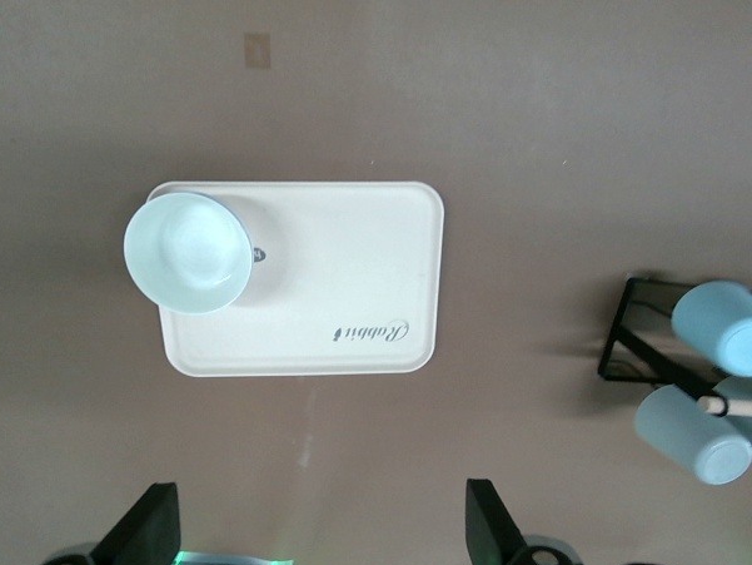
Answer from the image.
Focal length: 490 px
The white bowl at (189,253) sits 0.388 meters from the gripper's fingertips.
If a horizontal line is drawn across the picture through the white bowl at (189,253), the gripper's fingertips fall below it.
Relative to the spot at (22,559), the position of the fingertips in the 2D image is higher.
